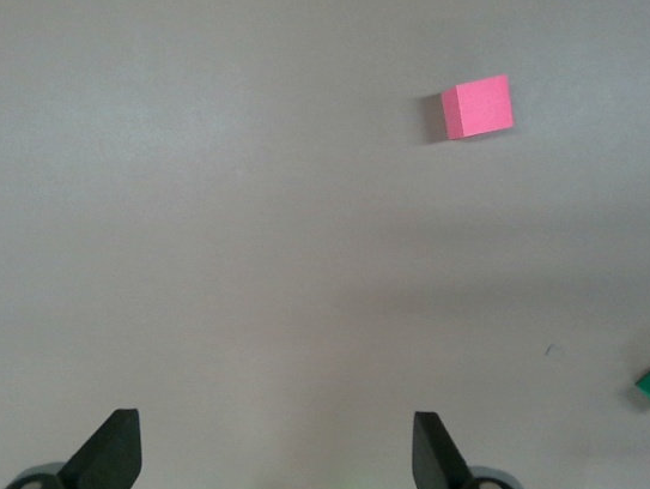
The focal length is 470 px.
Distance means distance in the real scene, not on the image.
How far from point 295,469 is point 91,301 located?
0.387 m

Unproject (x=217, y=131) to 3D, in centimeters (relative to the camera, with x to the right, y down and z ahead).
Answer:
(-14.0, -14.6, 59.9)

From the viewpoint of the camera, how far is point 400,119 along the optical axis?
60.6 cm

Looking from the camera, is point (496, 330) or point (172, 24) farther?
point (496, 330)

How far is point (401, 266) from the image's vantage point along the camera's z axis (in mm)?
639

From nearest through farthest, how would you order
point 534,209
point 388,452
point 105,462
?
point 105,462 → point 534,209 → point 388,452

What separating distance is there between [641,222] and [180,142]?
62.4 centimetres

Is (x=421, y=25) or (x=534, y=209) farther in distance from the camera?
(x=534, y=209)

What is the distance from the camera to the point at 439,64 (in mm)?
597

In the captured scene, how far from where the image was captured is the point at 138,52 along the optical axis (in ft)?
1.897

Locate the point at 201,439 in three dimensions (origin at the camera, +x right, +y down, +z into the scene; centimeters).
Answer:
(-18.4, 29.0, 67.1)

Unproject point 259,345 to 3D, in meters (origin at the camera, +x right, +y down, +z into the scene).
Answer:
(-0.094, 0.144, 0.650)

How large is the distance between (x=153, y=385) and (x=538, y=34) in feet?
2.281

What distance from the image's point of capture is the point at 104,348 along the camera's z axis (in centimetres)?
64.1

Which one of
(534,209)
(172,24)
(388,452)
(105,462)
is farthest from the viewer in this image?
(388,452)

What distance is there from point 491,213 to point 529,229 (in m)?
0.058

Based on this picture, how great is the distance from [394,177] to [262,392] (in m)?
0.355

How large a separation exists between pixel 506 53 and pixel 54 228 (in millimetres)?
632

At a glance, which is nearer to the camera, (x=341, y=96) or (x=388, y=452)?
(x=341, y=96)

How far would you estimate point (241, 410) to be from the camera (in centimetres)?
66.6

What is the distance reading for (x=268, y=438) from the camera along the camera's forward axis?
675 millimetres

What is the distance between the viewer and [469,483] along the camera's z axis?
11.0cm

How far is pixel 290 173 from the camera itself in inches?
24.08
